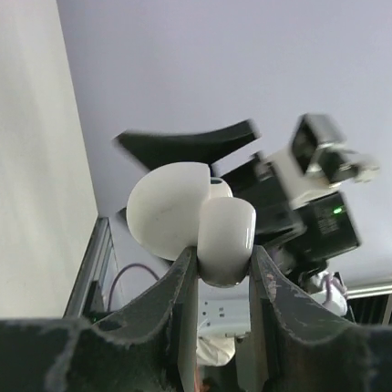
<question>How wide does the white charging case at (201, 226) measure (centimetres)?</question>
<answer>2.0</answer>
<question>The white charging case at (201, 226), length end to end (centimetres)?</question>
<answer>3.3</answer>
